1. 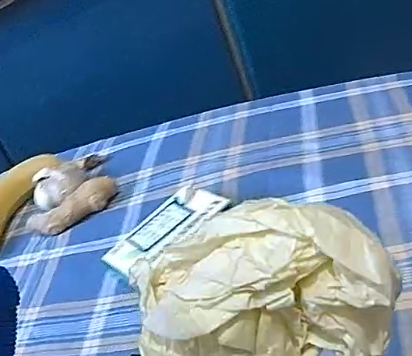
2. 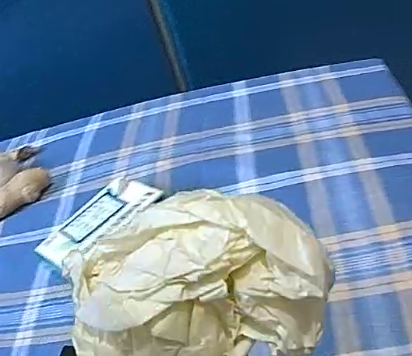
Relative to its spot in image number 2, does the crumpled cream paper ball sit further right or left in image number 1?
right

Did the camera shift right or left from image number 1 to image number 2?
right

